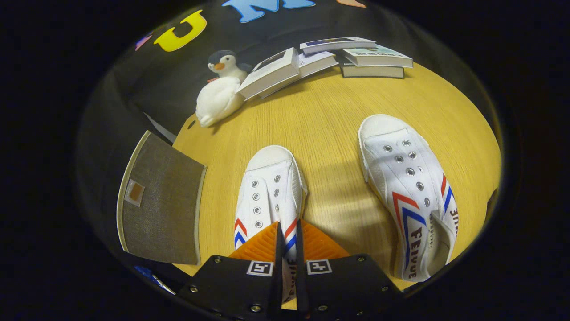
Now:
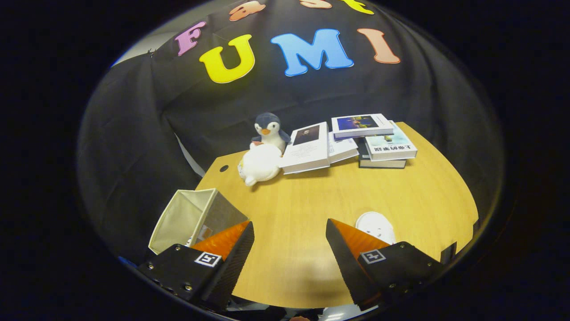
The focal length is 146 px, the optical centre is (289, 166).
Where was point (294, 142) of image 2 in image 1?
[256, 69]
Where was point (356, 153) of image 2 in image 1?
[335, 62]
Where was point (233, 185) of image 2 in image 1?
[196, 137]
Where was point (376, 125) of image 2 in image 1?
[353, 40]
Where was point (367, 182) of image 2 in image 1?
[359, 89]
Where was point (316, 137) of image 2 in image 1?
[280, 57]
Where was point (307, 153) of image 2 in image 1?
[269, 69]
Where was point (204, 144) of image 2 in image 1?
[172, 109]
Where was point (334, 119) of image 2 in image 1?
[302, 44]
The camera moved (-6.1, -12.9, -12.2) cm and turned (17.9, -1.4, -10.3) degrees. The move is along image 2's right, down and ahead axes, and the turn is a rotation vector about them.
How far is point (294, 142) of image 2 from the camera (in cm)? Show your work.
Match in image 1: (256, 69)
Lens distortion: too large to triangulate
Estimated depth ≈ 58.0 cm
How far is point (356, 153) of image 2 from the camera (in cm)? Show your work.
Match in image 1: (335, 62)
Lens distortion: too large to triangulate
Estimated depth ≈ 45.9 cm
